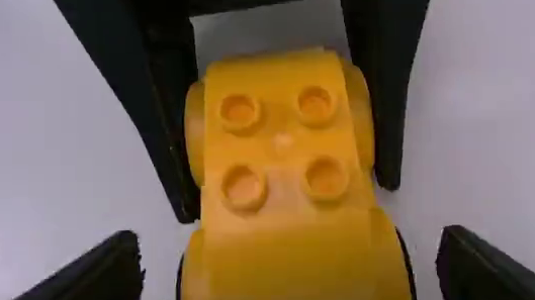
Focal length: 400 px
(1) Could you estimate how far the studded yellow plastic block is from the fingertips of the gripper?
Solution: I'd put it at 1.2 cm.
